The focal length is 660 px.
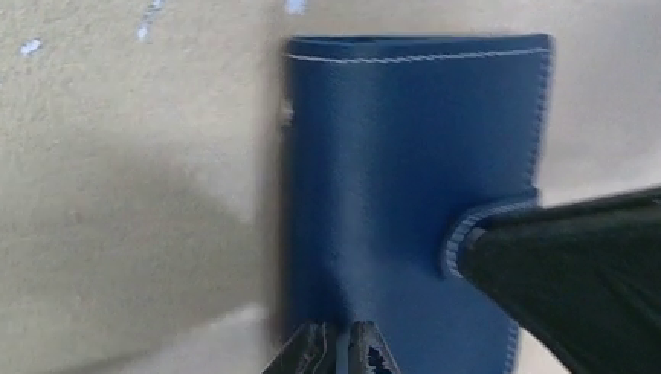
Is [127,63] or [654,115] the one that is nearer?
[127,63]

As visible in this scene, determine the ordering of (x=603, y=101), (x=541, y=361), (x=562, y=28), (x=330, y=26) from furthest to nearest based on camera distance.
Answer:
(x=541, y=361) > (x=603, y=101) > (x=562, y=28) > (x=330, y=26)

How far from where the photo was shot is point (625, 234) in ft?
0.42

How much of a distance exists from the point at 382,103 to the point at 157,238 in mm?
57

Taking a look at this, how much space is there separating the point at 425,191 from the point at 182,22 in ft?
0.23

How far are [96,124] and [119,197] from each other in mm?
16

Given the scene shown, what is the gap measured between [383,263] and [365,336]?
0.116ft

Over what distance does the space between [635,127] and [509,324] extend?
0.09 metres

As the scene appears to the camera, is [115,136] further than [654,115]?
No

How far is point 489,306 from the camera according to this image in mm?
185

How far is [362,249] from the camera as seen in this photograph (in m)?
0.16

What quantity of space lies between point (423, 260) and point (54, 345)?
0.09 meters

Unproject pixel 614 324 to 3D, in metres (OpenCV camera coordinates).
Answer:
(0.061, 0.029, 0.135)

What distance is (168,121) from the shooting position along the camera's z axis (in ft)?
0.45

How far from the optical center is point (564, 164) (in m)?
0.21

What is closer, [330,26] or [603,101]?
[330,26]

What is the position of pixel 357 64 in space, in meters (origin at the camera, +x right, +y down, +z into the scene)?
(0.006, -0.026, 0.143)

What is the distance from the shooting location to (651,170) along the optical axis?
0.779ft

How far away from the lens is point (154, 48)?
13.1 centimetres

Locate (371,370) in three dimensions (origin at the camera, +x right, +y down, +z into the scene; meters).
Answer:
(0.007, 0.031, 0.107)

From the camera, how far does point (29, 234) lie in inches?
5.05

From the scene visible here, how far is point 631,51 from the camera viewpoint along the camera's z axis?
8.29 inches

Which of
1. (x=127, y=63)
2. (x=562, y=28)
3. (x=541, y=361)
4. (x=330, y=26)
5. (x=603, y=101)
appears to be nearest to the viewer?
(x=127, y=63)
